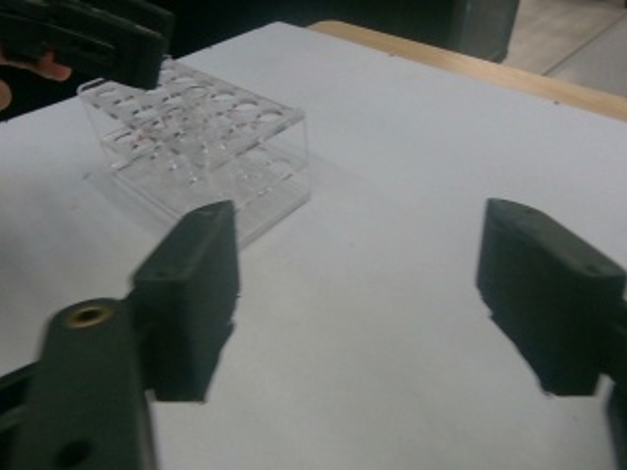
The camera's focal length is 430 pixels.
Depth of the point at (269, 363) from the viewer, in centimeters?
22.7
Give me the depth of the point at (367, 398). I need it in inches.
8.3
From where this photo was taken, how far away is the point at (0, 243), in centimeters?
30.6
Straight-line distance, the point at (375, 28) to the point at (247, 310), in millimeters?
1359
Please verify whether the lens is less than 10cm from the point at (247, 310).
no
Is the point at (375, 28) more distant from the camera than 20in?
yes
